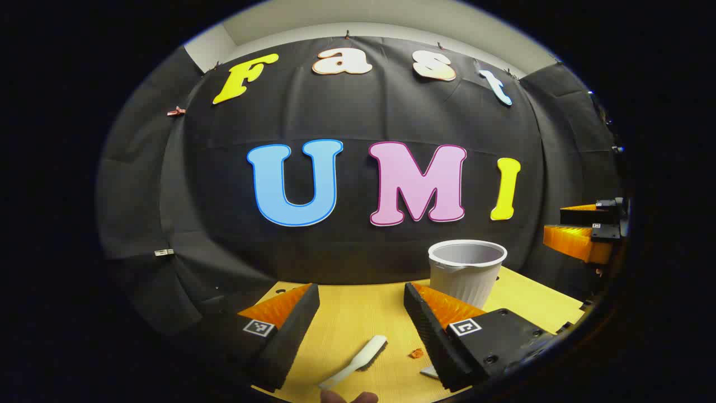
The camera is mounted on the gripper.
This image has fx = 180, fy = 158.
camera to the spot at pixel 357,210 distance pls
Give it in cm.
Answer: Close to 53.3 cm.
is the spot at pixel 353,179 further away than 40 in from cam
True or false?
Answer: False
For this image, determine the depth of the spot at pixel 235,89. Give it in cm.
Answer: Its depth is about 43.8 cm.
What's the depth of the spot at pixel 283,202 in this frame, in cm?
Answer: Close to 50.9 cm.
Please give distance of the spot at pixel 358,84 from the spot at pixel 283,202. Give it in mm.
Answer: Roughly 493 mm.
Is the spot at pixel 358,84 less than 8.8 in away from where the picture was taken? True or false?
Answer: False
